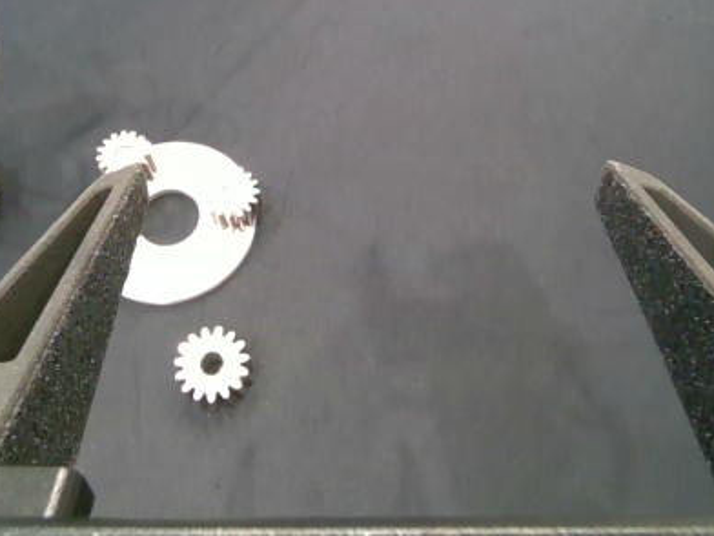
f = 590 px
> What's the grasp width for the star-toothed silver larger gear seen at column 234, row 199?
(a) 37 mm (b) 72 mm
(a)
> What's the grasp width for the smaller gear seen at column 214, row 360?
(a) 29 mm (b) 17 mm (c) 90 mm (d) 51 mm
(d)
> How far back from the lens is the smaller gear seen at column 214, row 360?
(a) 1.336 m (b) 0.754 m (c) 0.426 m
(c)
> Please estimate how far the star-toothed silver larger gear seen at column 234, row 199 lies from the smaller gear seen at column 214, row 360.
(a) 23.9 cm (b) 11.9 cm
(b)
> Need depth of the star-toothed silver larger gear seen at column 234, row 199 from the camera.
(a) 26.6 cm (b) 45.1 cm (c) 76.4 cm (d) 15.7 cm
(b)
